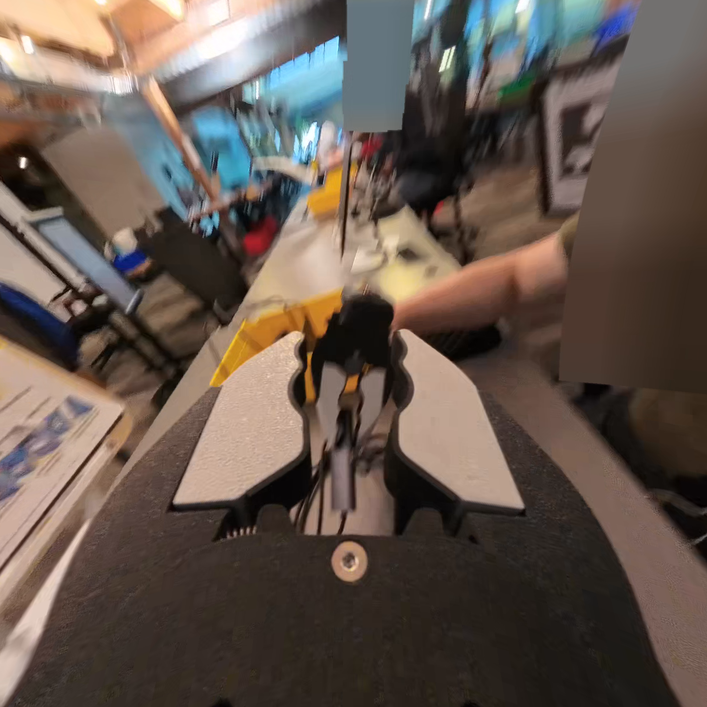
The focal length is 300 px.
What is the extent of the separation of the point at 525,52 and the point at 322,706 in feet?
18.630

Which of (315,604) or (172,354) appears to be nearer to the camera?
(315,604)

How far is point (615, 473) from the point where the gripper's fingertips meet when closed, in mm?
332

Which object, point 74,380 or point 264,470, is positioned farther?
point 74,380

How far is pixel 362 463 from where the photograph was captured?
0.401 m

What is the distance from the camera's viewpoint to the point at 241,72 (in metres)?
4.829

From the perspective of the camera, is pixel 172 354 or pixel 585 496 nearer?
pixel 585 496

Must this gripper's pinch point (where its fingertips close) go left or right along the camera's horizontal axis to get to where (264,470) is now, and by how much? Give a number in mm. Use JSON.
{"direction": "left", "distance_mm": 19}

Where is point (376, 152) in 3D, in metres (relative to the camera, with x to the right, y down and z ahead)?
(0.165, -1.442, 2.125)

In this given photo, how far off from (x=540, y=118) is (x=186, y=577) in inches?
37.24

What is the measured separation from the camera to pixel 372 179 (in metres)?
2.003

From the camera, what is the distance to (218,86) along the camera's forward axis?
4924 mm

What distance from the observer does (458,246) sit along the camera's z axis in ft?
7.843

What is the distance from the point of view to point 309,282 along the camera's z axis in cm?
111.0

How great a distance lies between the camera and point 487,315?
0.457 meters

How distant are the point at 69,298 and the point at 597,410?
3108 millimetres

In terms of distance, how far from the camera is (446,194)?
2.032 meters

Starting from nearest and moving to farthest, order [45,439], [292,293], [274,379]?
[274,379], [45,439], [292,293]

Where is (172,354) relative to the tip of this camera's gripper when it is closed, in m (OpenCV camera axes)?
(-1.574, 0.013, 2.432)

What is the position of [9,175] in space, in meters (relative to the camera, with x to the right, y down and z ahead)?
(-5.672, -2.938, 4.884)

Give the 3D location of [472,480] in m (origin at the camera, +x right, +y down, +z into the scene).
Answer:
(0.027, 0.029, 0.067)

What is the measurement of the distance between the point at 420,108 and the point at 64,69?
16.080ft

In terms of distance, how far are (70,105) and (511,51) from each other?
6545mm

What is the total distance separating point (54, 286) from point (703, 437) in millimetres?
6187

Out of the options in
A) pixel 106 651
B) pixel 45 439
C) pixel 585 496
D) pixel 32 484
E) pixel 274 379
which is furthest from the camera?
pixel 45 439

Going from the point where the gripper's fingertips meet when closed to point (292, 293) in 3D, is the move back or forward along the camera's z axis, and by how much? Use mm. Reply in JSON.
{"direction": "forward", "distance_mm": 929}

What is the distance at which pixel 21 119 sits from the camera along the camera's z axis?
4.471 m
